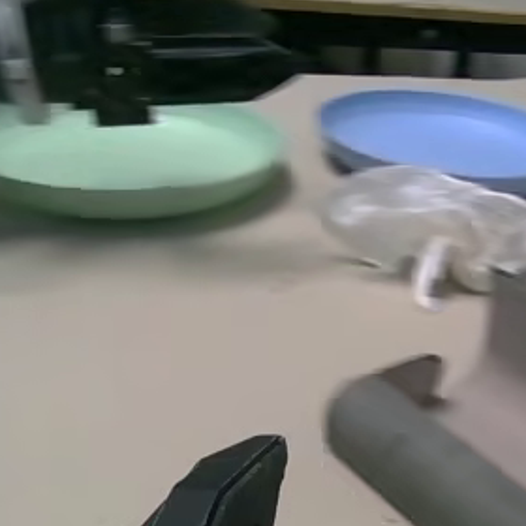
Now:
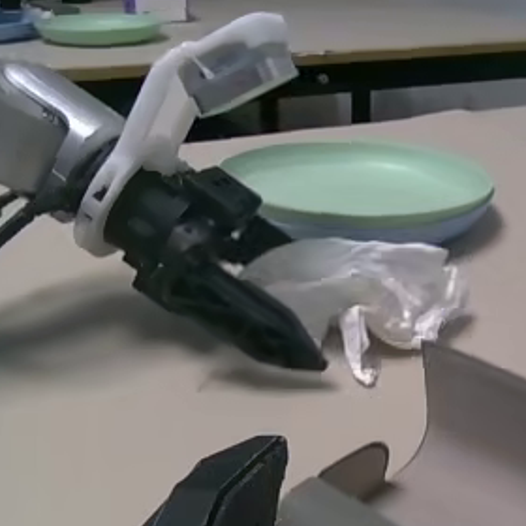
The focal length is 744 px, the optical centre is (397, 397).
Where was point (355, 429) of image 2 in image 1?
[416, 349]
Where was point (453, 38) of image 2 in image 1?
out of view
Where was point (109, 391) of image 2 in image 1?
[193, 281]
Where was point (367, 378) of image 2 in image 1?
[434, 307]
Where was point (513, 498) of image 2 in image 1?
out of view
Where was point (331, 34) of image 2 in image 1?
out of view
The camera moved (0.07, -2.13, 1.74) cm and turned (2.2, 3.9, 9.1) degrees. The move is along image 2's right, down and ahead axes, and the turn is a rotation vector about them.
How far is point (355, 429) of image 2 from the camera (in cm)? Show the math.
Match in image 1: (416, 349)
Lens distortion: small
Without the rotation = (416, 349) rotated by (-2.2, -3.9, -9.1) degrees = (360, 379)
Parallax in y = 379 - 429 = -50 px
Pixels from centre = 379 - 397 = -18 px
Depth = (focal length · move down - pixels from centre · move ahead) / parallax = (744 · (-2.13) - (-18) · 1.74) / (-50) = (-1584.72 - (-31.32)) / (-50) = -1553.4 / (-50) = 31.1 cm
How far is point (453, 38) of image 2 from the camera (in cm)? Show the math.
Match in image 1: out of view, so can't triangulate
Depth by eye ≈ 120.1 cm
